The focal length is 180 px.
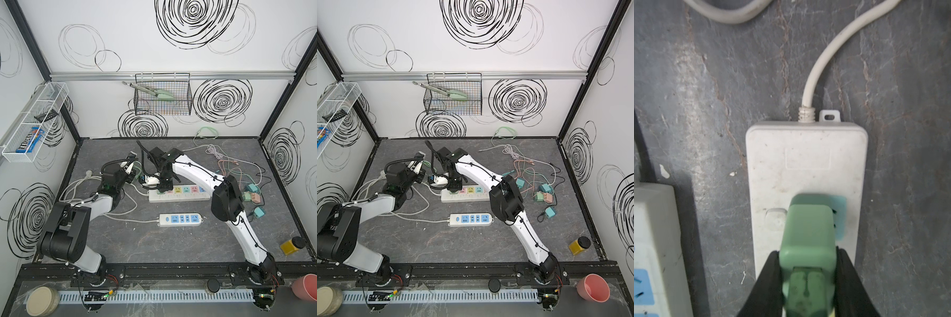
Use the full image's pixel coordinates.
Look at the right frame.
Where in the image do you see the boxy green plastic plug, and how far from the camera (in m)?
[808, 233], 0.082 m

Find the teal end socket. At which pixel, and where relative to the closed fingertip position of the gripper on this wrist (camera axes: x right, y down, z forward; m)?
[841, 202], offset (0.028, -0.021, 0.027)

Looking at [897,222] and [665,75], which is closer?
[665,75]

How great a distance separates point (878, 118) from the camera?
13.4 centimetres

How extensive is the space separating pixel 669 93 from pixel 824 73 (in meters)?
0.113

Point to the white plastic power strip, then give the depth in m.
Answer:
[805,164], 0.115 m

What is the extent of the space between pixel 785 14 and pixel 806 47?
2.3 cm

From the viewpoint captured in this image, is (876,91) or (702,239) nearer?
(876,91)

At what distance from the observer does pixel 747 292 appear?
18.4 centimetres

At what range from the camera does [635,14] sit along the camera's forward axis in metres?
0.123

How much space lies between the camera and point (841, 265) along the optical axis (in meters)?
0.070

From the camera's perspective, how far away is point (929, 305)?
185mm

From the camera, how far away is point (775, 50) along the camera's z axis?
12.5cm

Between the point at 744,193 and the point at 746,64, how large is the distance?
0.094 metres

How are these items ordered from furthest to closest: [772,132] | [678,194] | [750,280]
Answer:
[750,280] → [678,194] → [772,132]

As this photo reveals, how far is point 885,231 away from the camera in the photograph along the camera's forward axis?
0.161 meters

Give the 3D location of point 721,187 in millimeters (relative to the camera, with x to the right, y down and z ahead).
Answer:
(-59, 23, 154)

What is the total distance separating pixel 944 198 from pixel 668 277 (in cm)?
24.3

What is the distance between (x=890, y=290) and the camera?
0.591ft

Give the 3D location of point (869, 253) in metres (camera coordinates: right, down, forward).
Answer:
(0.076, 0.087, 0.168)
